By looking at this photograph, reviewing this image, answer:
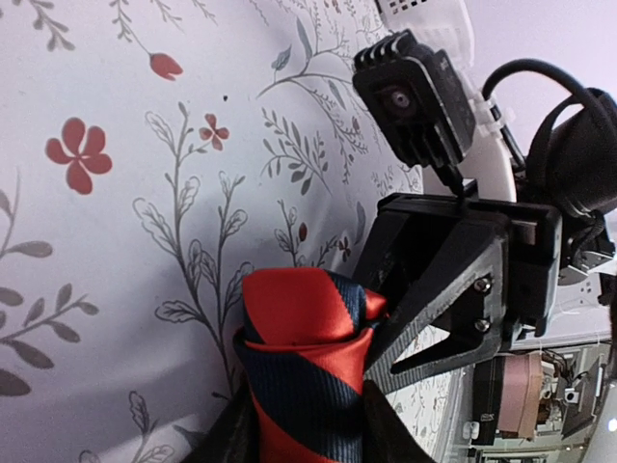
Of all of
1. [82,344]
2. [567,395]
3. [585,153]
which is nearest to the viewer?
[82,344]

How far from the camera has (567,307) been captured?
15.67 inches

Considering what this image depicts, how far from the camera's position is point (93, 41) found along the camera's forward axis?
63 mm

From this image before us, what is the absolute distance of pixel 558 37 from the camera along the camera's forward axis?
19.21 inches

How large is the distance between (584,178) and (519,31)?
0.649m

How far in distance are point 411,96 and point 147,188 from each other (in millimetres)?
93

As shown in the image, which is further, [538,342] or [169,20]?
[538,342]

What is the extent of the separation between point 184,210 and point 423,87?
88mm

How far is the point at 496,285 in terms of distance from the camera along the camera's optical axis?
0.120 meters

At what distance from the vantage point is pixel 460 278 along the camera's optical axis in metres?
0.110

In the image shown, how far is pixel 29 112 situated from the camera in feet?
0.164

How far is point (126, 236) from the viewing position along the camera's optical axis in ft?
0.229

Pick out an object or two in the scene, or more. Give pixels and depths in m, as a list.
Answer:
- coil [307, 370]: 0.070 m

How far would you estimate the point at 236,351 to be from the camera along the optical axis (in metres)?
0.079

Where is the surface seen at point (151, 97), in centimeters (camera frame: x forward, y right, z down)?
(7.9, -4.2, -3.5)

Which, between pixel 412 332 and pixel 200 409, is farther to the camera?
pixel 412 332

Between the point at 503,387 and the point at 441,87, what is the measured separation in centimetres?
96.1

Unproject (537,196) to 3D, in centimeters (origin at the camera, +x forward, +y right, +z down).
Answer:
(16.0, 13.6, -1.8)
